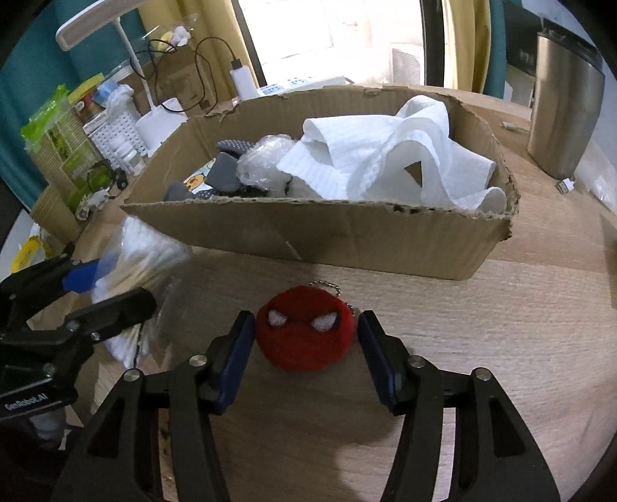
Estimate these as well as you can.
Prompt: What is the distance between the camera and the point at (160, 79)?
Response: The point at (160, 79) appears at a camera distance of 304 millimeters.

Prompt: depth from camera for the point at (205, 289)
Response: The point at (205, 289) appears at a camera distance of 165 millimeters.

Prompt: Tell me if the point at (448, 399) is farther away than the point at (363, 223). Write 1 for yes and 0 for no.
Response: 0

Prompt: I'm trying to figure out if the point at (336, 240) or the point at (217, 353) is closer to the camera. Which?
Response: Comparing the point at (336, 240) with the point at (217, 353), the nearer to the camera is the point at (217, 353).

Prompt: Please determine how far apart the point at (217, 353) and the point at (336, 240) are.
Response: In the real scene, the point at (217, 353) and the point at (336, 240) are separated by 74 millimeters, point to point.

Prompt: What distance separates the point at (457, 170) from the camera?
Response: Along the camera's viewing axis, the point at (457, 170) is 107 millimeters out.

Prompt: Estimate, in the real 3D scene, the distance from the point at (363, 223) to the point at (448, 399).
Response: The actual distance between the point at (363, 223) and the point at (448, 399) is close to 77 millimeters.

